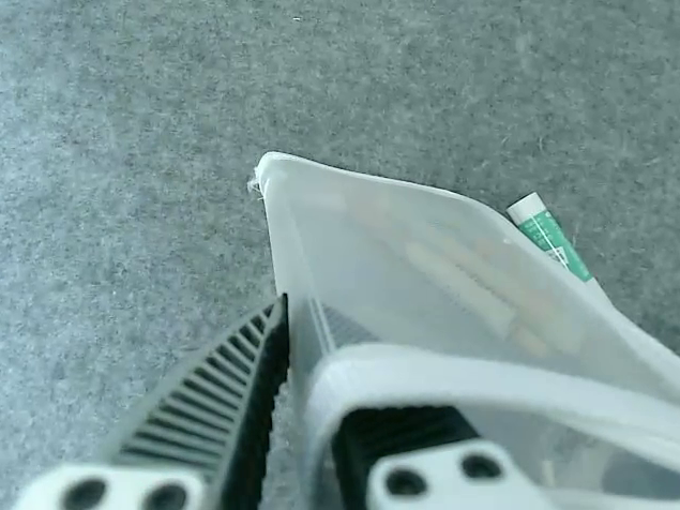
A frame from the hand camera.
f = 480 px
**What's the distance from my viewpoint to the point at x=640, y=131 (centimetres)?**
Depth: 29.5 cm.

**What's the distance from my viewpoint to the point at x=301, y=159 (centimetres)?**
Depth: 27.0 cm.

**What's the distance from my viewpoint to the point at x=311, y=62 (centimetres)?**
Depth: 28.9 cm.

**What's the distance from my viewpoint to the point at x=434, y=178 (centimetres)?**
Depth: 28.0 cm.

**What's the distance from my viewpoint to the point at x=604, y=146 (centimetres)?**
Depth: 29.1 cm.

